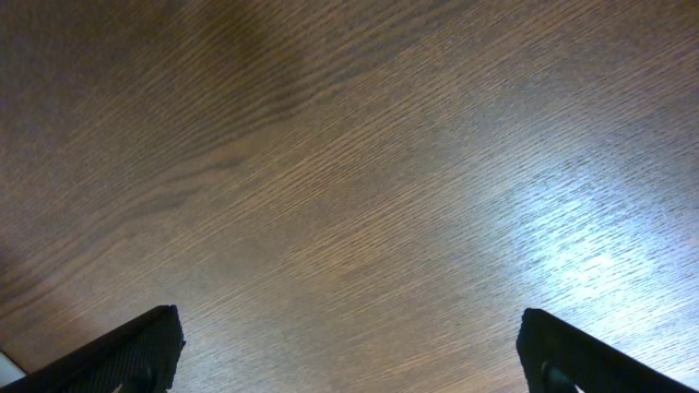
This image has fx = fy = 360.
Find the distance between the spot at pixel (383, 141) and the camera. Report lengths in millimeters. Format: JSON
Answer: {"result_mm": 209}
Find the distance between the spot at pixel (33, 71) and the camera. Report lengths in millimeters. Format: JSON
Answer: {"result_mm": 216}
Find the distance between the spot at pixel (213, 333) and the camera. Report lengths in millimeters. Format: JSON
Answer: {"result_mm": 267}
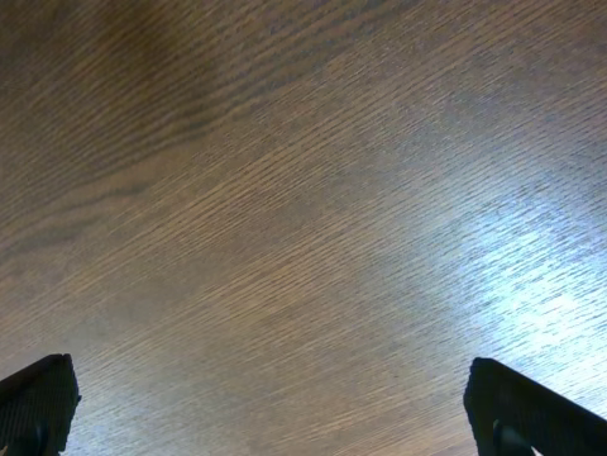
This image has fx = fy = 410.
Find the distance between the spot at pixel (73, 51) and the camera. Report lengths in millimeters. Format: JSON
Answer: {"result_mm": 193}
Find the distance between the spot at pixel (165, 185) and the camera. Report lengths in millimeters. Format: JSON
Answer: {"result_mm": 214}
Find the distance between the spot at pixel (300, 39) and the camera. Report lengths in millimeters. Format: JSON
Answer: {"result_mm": 191}
